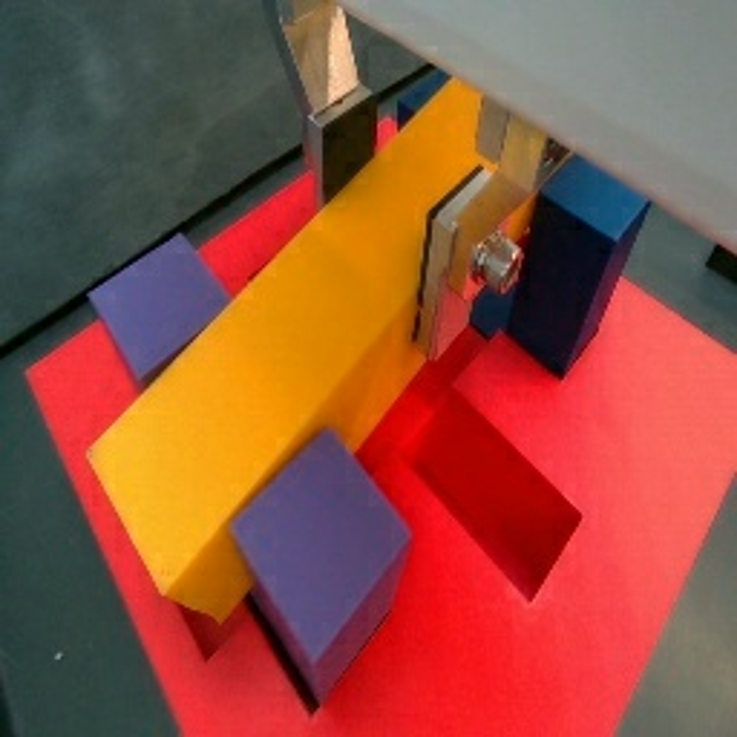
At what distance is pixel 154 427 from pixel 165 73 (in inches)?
11.14

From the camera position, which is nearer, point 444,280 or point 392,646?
point 444,280

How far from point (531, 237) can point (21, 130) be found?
0.998ft

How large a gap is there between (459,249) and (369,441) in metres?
0.095

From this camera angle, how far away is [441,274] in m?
0.113

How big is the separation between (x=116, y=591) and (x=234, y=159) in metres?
0.241

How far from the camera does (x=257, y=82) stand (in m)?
0.350

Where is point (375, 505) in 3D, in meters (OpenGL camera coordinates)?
(0.004, -0.023, -0.105)

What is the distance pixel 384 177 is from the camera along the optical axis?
0.139 m

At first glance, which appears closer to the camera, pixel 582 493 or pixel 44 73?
pixel 582 493

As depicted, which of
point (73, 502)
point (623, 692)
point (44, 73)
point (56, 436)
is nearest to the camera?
point (623, 692)

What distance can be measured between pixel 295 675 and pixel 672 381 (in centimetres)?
17.3

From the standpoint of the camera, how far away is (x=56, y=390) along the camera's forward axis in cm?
19.3

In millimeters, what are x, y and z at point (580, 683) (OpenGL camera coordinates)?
(67, -71, -135)

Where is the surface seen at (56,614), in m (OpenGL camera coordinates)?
(-0.137, -0.082, -0.201)

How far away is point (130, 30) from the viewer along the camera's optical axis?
1.003ft

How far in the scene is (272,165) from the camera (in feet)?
1.212

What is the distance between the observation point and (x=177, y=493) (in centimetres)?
10.2

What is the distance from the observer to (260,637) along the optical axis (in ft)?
0.473

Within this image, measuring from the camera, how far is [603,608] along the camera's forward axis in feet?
0.478

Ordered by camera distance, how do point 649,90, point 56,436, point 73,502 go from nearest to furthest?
point 649,90
point 56,436
point 73,502

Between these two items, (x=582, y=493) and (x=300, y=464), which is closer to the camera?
(x=300, y=464)

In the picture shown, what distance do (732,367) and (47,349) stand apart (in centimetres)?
36.7
